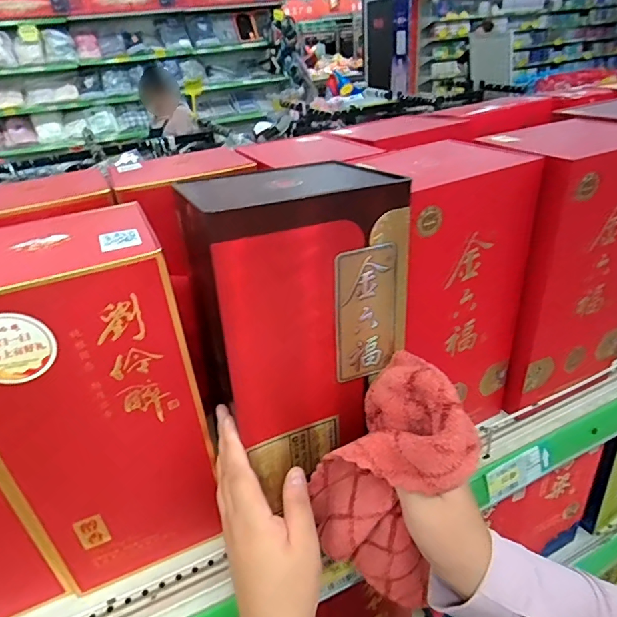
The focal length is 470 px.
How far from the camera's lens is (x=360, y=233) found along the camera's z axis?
336 millimetres

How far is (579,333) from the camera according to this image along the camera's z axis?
0.521 m

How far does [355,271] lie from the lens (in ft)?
1.139

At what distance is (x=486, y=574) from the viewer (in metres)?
0.346

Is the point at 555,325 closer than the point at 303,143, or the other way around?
the point at 555,325

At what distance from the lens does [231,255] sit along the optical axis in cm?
29.7

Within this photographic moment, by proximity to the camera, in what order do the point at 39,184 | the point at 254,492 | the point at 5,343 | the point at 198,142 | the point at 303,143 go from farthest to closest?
the point at 198,142
the point at 303,143
the point at 39,184
the point at 254,492
the point at 5,343

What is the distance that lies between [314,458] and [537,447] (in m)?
0.277

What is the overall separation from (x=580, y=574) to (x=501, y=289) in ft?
0.832

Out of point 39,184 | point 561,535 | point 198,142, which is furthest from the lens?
point 198,142

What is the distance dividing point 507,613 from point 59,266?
1.290 feet

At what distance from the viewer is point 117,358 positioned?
1.052 feet

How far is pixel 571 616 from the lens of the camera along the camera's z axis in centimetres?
34.2

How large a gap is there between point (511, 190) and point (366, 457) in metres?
0.263

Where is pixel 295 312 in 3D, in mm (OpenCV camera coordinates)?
(-10, 3, 329)

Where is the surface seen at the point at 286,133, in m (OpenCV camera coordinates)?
(-0.122, -0.964, 2.574)

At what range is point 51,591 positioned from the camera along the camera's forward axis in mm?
397

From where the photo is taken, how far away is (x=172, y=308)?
0.326 meters

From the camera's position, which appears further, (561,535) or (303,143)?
(561,535)

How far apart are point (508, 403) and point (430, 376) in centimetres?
26.5

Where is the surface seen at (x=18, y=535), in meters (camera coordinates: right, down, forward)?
(-0.230, 0.180, 0.362)

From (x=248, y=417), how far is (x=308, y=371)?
0.058 metres

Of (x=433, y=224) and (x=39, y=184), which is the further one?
(x=39, y=184)
